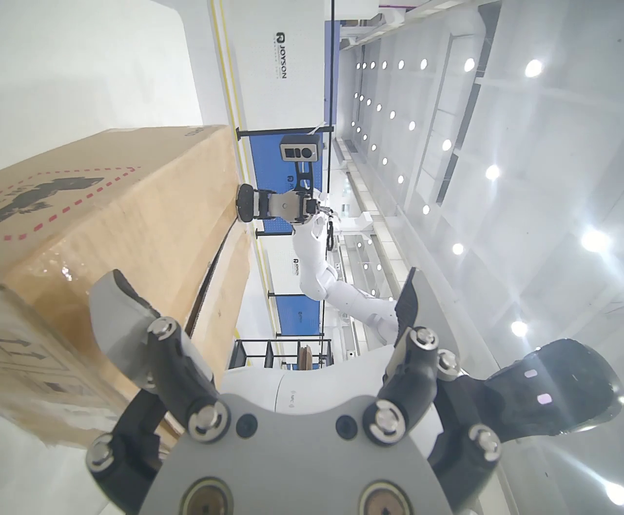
Input: closer one? the point at column 366, row 268 / the box @ column 122, row 194
Output: the box @ column 122, row 194
Input: Is the point at column 284, row 187 nearer the camera than the point at column 104, row 283 is?
Output: no
Input: How far from the camera would you say the point at column 426, row 240 is? Measure in cm.
Output: 591cm
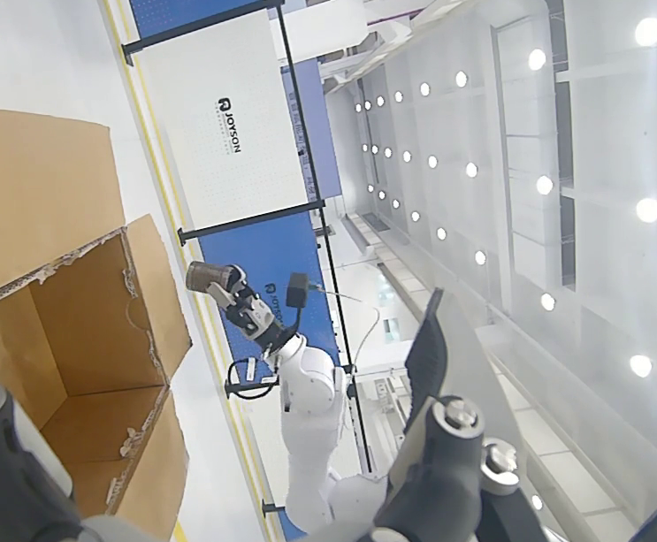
Input: closer one? the box @ column 88, row 316 / the cylinder @ column 205, row 278
Output: the box
Input: Is the point at column 393, row 255 nearer the camera than the point at column 291, row 75 is?
Output: no
Input: How far from the camera would you say the point at column 313, row 507 is? Measure in cm.
Output: 72cm
